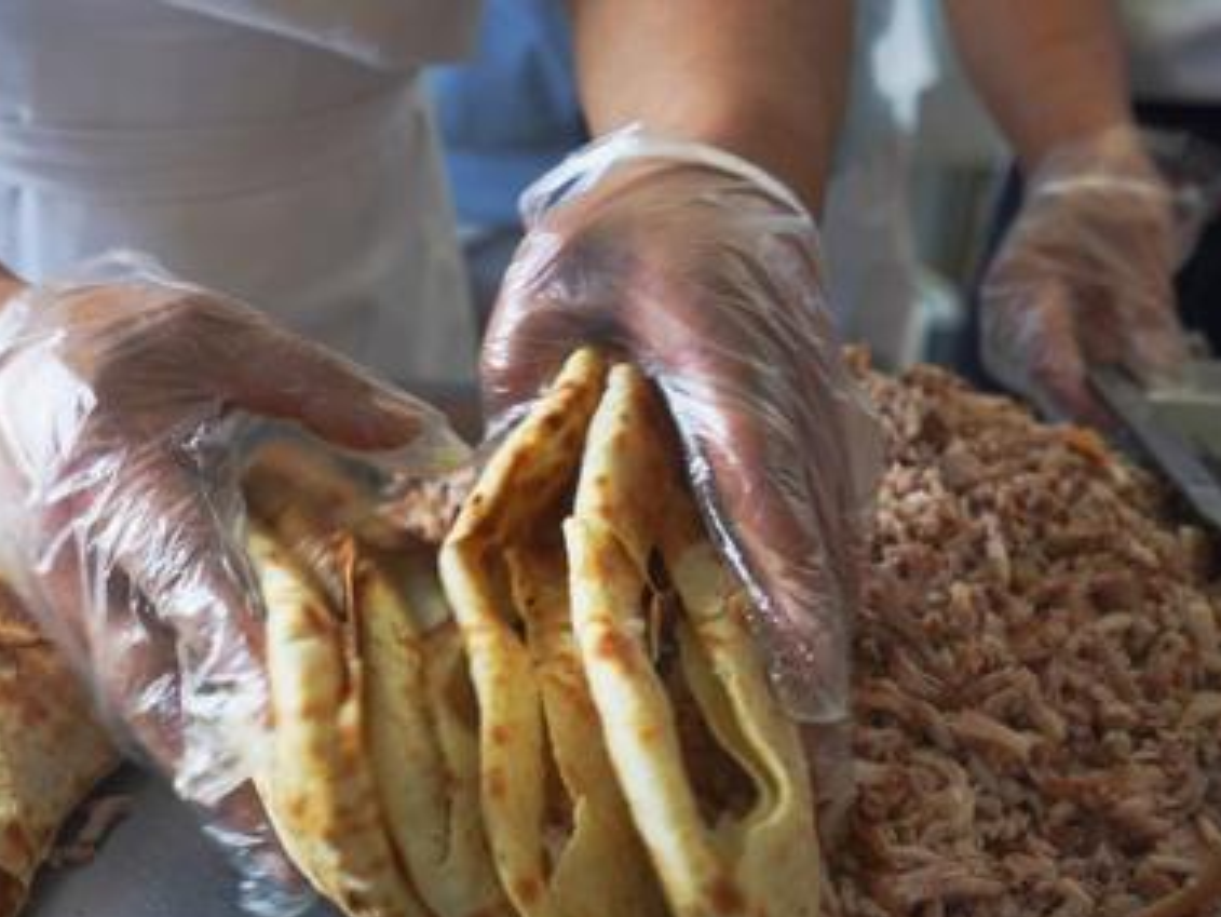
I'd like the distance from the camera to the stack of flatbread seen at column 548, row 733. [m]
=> 0.57 m
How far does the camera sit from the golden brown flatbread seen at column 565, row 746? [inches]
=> 22 in
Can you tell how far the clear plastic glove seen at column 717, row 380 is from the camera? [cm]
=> 64 cm
